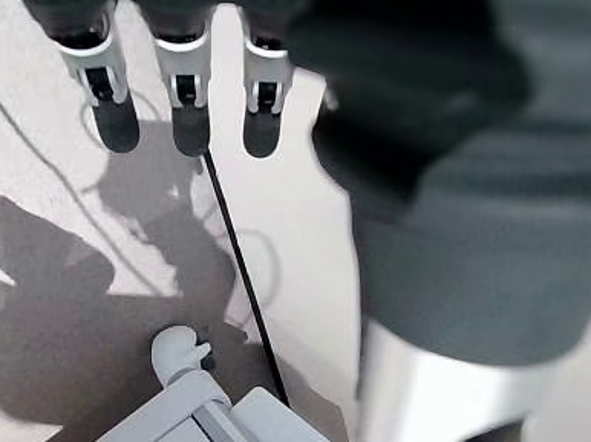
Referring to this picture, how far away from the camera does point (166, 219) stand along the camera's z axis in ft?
2.548

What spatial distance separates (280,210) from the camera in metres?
0.688

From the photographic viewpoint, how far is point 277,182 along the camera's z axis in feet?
2.175

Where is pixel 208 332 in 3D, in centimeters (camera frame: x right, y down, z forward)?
(-16.8, 21.6, 88.6)

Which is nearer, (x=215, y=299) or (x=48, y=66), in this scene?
(x=48, y=66)

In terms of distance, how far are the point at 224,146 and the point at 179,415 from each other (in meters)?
0.421

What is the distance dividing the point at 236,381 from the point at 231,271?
0.256 meters

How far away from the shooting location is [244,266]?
35.39 inches

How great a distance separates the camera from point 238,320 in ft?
3.028

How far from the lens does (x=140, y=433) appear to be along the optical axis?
2.160ft

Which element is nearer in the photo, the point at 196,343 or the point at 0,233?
the point at 0,233

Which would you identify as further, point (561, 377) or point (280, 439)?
point (280, 439)

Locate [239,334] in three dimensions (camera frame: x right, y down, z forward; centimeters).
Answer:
(-11.4, 22.9, 93.4)

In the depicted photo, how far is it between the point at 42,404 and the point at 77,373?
0.244 ft

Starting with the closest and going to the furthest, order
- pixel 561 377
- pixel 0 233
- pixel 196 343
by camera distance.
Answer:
pixel 561 377
pixel 0 233
pixel 196 343

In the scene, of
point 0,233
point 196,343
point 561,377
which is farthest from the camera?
point 196,343

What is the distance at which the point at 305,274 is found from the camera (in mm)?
717

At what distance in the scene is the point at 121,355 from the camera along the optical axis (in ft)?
2.549

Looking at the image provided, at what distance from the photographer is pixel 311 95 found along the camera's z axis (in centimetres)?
52.9

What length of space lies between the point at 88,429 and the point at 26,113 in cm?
53.7

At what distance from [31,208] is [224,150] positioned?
0.985 feet

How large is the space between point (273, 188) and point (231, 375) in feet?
1.516

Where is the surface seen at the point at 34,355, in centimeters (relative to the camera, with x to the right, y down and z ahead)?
(-41.5, 21.1, 68.0)
